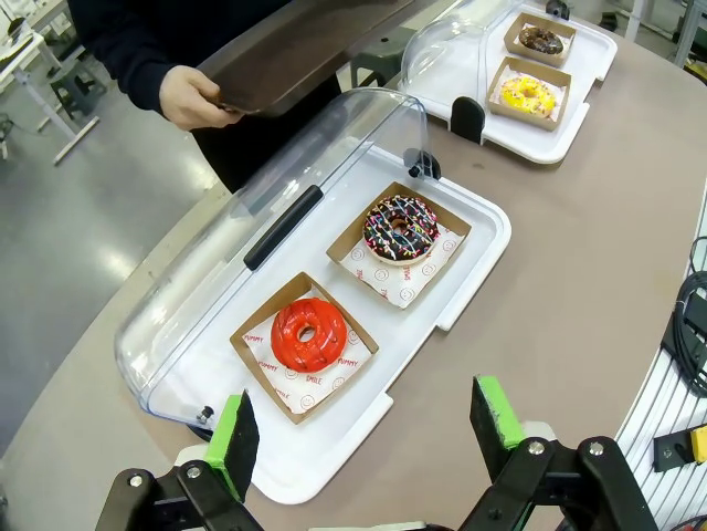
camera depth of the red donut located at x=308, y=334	473 mm
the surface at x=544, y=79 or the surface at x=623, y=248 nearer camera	the surface at x=623, y=248
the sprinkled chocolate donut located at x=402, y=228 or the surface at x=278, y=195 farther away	the sprinkled chocolate donut located at x=402, y=228
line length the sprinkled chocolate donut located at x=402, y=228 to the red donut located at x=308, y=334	184 mm
